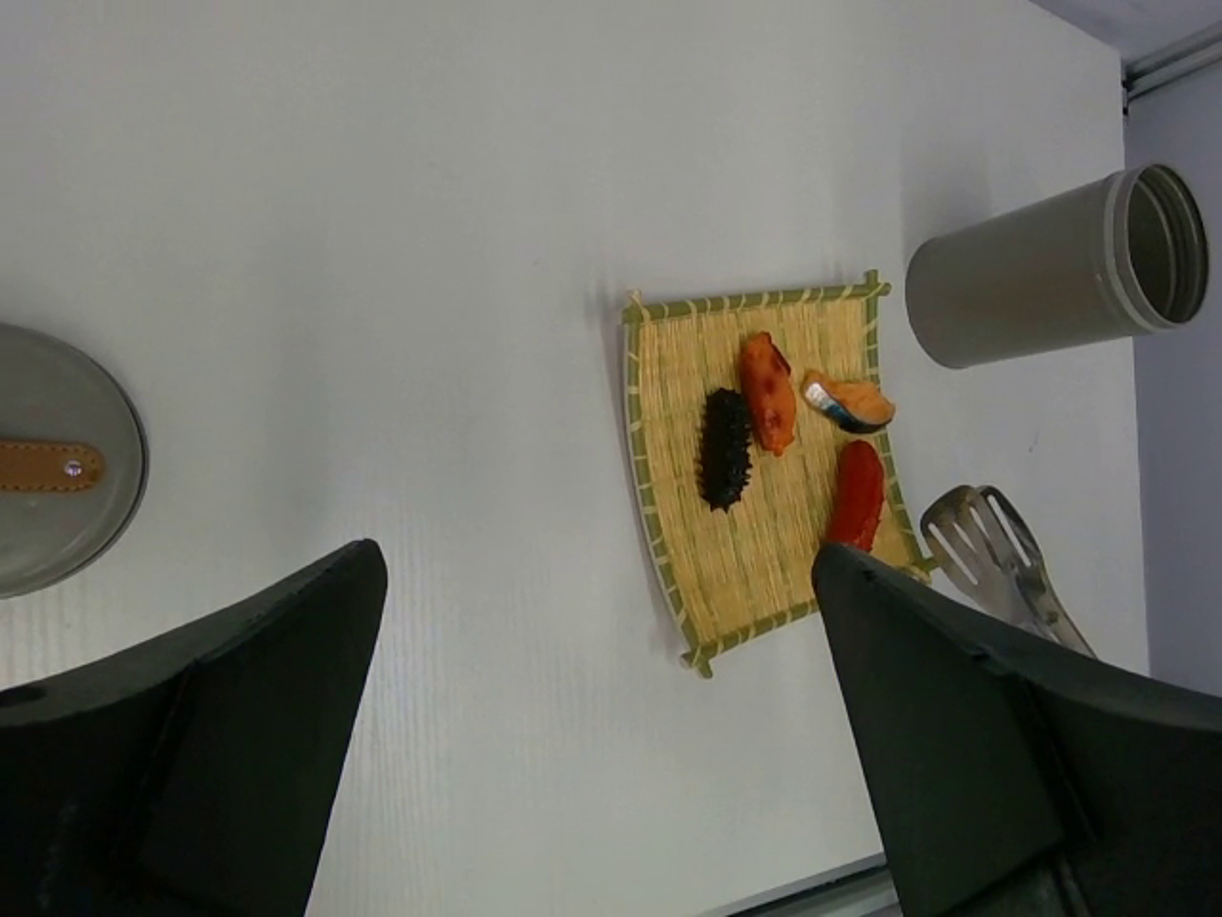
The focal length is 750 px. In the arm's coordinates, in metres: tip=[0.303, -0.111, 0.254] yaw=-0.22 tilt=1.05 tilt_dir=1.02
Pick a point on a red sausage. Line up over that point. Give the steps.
Red sausage: at (860, 472)
Going straight down, the gripper lands at: (362, 545)
Gap right in the picture ≈ 0.315 m
Gap up in the picture ≈ 0.050 m
Picture right, in the arm's axes = (cos(yaw), sin(yaw)) = (cos(-0.22), sin(-0.22)) = (0.976, -0.218)
Picture up, in the arm's axes = (-sin(yaw), cos(yaw)) = (0.218, 0.976)
Move = gap right · picture right + gap up · picture up = 0.315 · (0.976, -0.218) + 0.050 · (0.218, 0.976) = (0.318, -0.020) m
Target = tip + move = (0.303, -0.111) + (0.318, -0.020) = (0.621, -0.131) m
Distance to move = √(0.318² + (-0.020)²) = 0.319 m
Lined up to begin with (within 0.02 m)? 0.319 ≥ 0.02, so no
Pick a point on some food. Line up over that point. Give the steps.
Food: at (760, 363)
Going straight down, the gripper lands at: (362, 545)
Gap right in the picture ≈ 0.228 m
Gap up in the picture ≈ 0.112 m
Picture right, in the arm's axes = (cos(yaw), sin(yaw)) = (cos(-0.22), sin(-0.22)) = (0.976, -0.218)
Picture up, in the arm's axes = (-sin(yaw), cos(yaw)) = (0.218, 0.976)
Move = gap right · picture right + gap up · picture up = 0.228 · (0.976, -0.218) + 0.112 · (0.218, 0.976) = (0.247, 0.060) m
Target = tip + move = (0.303, -0.111) + (0.247, 0.060) = (0.550, -0.051) m
Distance to move = √(0.247² + 0.060²) = 0.254 m
Lined up to begin with (within 0.02 m)? 0.254 ≥ 0.02, so no
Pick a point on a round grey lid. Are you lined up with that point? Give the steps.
Round grey lid: at (58, 396)
Going straight down, the gripper lands at: (362, 545)
Gap right in the picture ≈ -0.122 m
Gap up in the picture ≈ 0.057 m
Picture right, in the arm's axes = (cos(yaw), sin(yaw)) = (cos(-0.22), sin(-0.22)) = (0.976, -0.218)
Picture up, in the arm's axes = (-sin(yaw), cos(yaw)) = (0.218, 0.976)
Move = gap right · picture right + gap up · picture up = -0.122 · (0.976, -0.218) + 0.057 · (0.218, 0.976) = (-0.107, 0.082) m
Target = tip + move = (0.303, -0.111) + (-0.107, 0.082) = (0.196, -0.029) m
Distance to move = √((-0.107)² + 0.082²) = 0.135 m
Lined up (within 0.02 m)? 0.135 ≥ 0.02, so no
